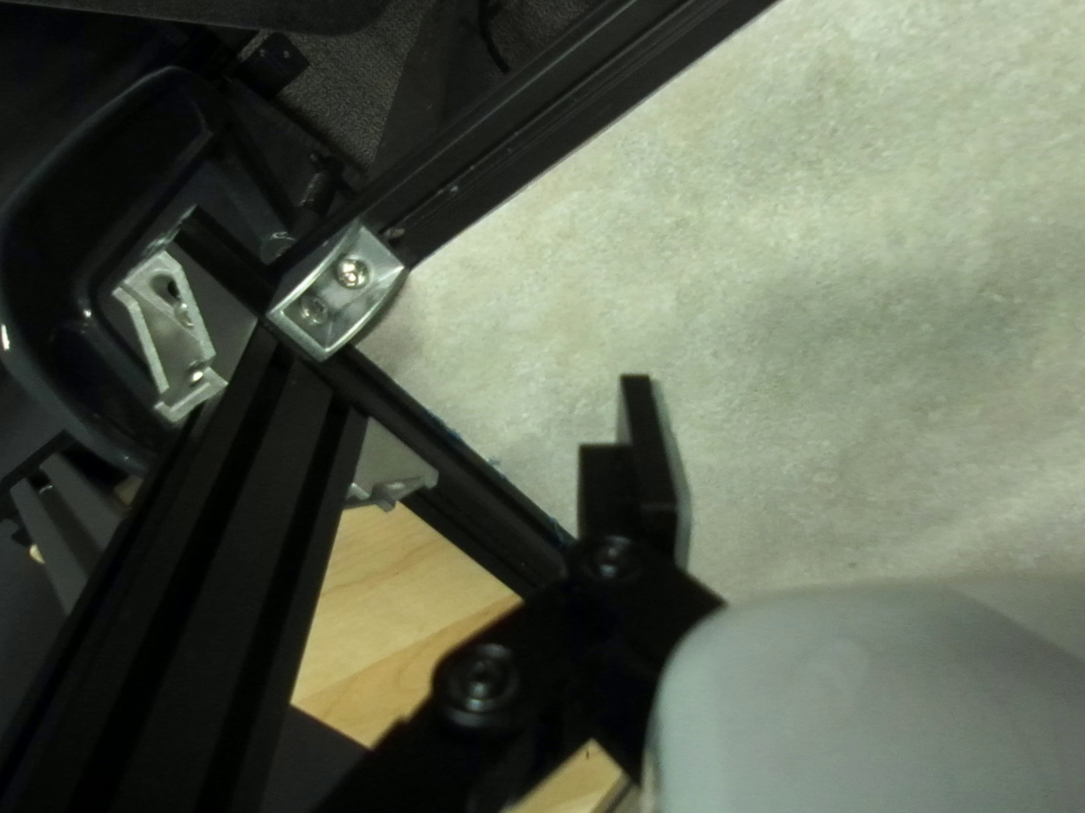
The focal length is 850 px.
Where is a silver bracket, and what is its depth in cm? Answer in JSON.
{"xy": [338, 289], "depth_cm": 22.6}
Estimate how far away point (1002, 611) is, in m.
0.078
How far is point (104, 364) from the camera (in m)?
0.231
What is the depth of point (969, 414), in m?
0.265
